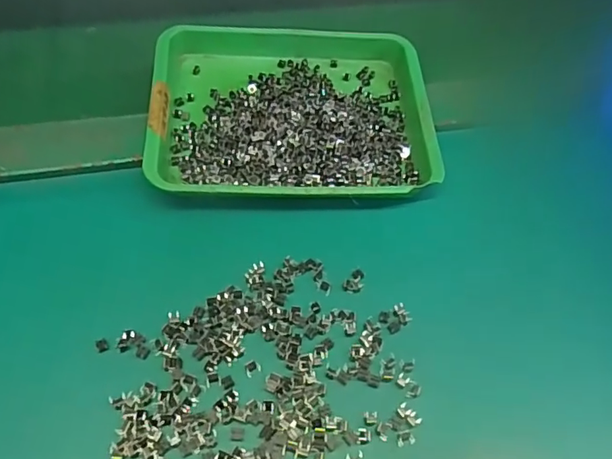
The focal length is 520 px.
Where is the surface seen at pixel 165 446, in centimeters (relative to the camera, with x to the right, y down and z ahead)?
(-7.4, 11.3, 27.2)

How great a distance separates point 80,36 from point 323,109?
0.262 meters

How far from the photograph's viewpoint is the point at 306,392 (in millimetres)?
297

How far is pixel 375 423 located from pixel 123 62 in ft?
1.318

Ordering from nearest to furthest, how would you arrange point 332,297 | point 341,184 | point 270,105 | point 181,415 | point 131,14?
point 181,415 → point 332,297 → point 341,184 → point 270,105 → point 131,14

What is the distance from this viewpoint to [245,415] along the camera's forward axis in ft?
0.938

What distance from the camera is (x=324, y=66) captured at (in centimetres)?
45.6

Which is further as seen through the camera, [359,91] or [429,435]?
[359,91]

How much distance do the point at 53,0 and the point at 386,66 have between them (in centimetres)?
33.4

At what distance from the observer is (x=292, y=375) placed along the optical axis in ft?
0.992

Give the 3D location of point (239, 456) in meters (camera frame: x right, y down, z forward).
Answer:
(-0.034, 0.118, 0.272)

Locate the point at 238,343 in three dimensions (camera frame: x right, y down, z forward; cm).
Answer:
(-4.0, 6.8, 31.2)

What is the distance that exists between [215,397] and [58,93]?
0.325 meters

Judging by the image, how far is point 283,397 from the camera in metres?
0.293

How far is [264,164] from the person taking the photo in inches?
14.94

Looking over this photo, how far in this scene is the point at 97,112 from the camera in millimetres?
472

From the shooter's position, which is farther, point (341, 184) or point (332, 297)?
point (341, 184)

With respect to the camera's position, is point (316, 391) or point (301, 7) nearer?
point (316, 391)

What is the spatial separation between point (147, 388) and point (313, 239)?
0.470 feet

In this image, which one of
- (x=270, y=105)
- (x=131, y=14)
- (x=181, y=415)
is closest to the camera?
(x=181, y=415)

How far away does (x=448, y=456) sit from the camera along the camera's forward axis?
0.282 metres

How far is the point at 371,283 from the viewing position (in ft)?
1.132

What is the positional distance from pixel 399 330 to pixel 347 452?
8.2 cm
